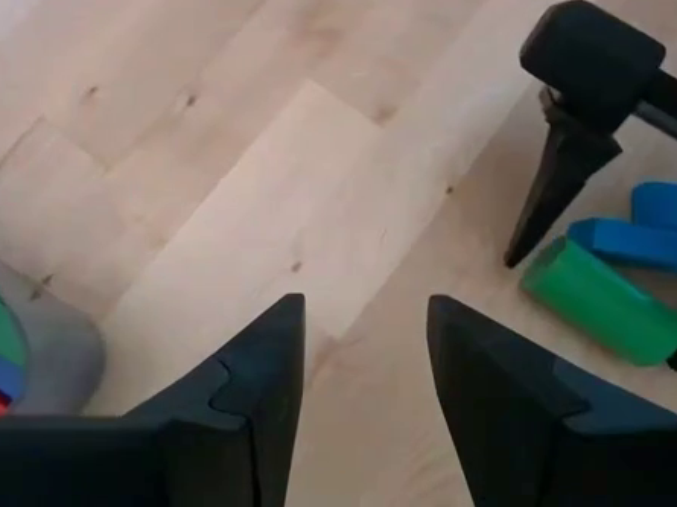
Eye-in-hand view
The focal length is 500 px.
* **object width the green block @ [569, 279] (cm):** 2.8
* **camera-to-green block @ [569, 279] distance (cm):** 21.3
